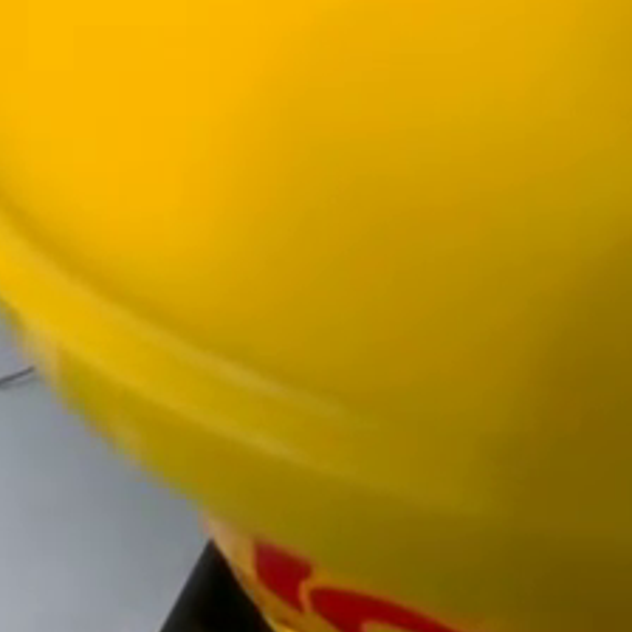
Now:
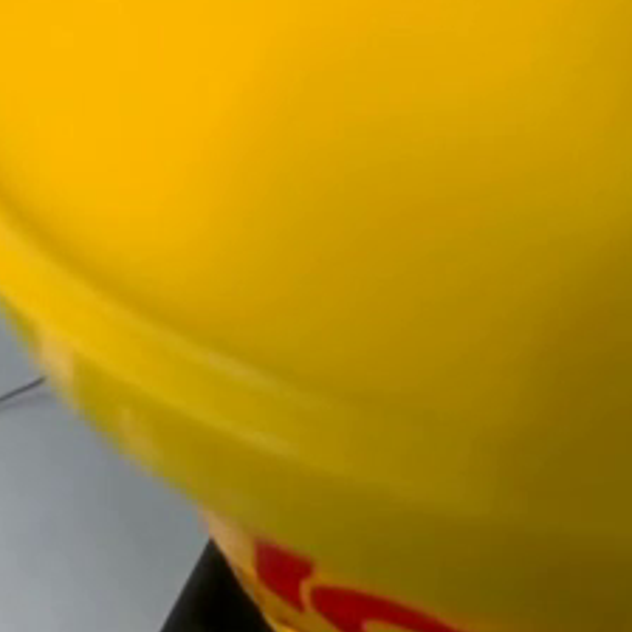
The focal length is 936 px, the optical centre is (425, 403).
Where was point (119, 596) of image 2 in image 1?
[136, 571]
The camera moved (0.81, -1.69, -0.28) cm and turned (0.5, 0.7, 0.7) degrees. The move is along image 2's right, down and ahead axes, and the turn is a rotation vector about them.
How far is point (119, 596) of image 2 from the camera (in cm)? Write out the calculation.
Same point in image 1: (136, 571)
Lens distortion: small
Corrected for the turn = (136, 571) rotated by (-0.5, -0.7, -0.7) degrees = (125, 584)
Disparity in y = 584 - 596 = -12 px
Pixels from centre = 584 - 403 = 181 px
Depth = (focal length * move down - pixels from centre * move ahead) / disparity = (936 * (-1.69) - 181 * (-0.28)) / (-12) = (-1581.84 - (-50.68)) / (-12) = -1531.16 / (-12) = 127.6 cm
